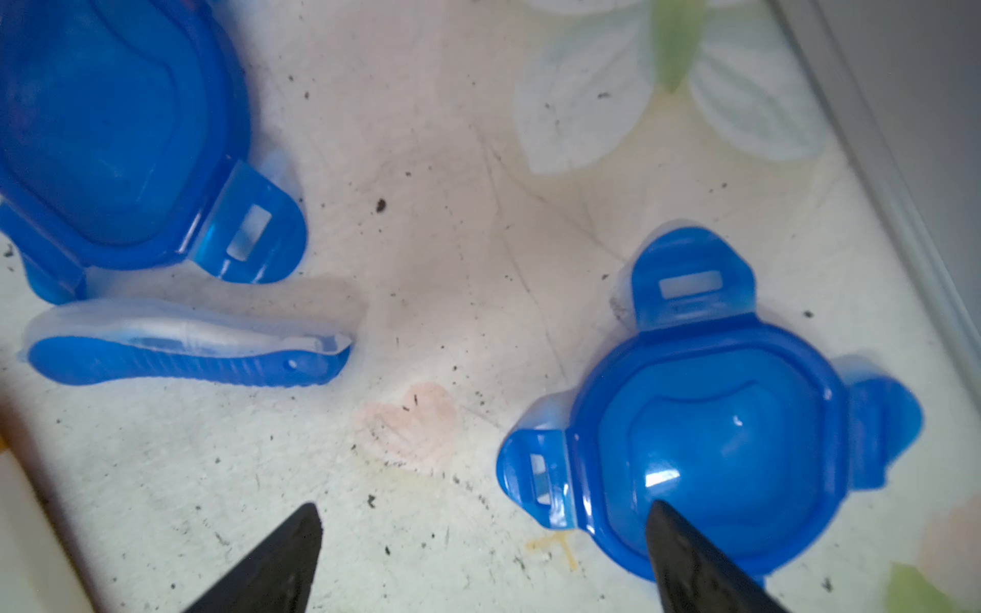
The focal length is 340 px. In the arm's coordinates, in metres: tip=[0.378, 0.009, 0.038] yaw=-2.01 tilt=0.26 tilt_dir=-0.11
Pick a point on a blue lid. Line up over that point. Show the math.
Blue lid: pixel (716, 425)
Spot straight below the gripper: (490, 452)
Gap right in the image ≈ 0.071 m
Gap up in the image ≈ 0.018 m
Image right, in the arm's axes = (cos(yaw), sin(yaw)) = (cos(-2.01), sin(-2.01)) = (-0.425, -0.905)
Image up, in the arm's axes = (-sin(yaw), cos(yaw)) = (0.905, -0.425)
Move = gap right * image right + gap up * image up = 0.071 * (-0.425, -0.905) + 0.018 * (0.905, -0.425) = (-0.014, -0.072) m
Target = tip + move = (0.378, 0.009) + (-0.014, -0.072) = (0.364, -0.063) m
Length of the move = sqrt((-0.014)^2 + (-0.072)^2) = 0.073 m
Lined up to begin with (within 0.02 m)? 0.073 >= 0.02, so no
